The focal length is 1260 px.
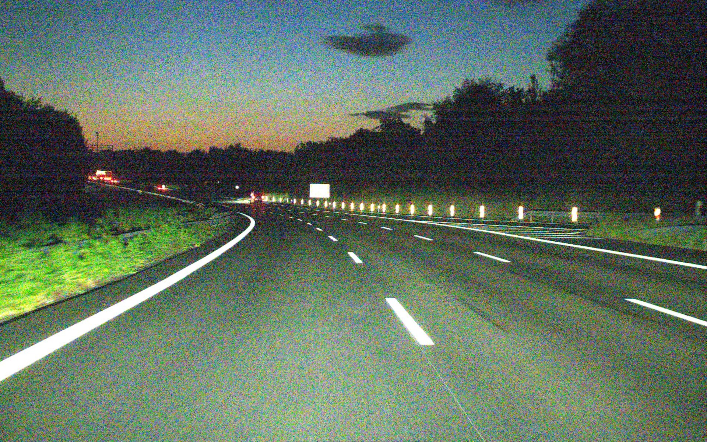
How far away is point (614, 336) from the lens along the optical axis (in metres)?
14.5

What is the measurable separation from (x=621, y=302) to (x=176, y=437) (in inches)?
476

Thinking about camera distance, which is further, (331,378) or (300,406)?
(331,378)

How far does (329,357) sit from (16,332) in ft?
13.5

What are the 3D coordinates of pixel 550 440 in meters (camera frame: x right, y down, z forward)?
(1.29, 1.43, 8.13)

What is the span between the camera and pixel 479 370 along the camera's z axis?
11.4 m

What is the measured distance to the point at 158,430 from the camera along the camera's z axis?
27.5 ft

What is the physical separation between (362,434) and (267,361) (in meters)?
3.73

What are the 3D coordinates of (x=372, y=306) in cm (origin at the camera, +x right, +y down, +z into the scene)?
(31, 128, 1811)

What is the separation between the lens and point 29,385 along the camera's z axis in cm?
1037

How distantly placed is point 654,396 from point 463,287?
12318 mm

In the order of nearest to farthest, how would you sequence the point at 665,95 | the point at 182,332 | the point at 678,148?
the point at 182,332, the point at 678,148, the point at 665,95

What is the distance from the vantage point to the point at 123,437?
8100mm

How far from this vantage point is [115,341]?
533 inches

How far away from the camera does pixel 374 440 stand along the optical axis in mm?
8052

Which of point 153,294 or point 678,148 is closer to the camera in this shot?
point 153,294

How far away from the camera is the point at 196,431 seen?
8352 mm

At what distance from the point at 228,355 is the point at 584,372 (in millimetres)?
3424

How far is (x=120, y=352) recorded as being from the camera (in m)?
12.6

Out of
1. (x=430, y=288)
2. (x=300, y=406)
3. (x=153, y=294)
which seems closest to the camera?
(x=300, y=406)

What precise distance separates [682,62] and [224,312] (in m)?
61.8

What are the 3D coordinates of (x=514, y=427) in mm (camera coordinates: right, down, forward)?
(1115, 1428, 8598)

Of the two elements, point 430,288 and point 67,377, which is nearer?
point 67,377
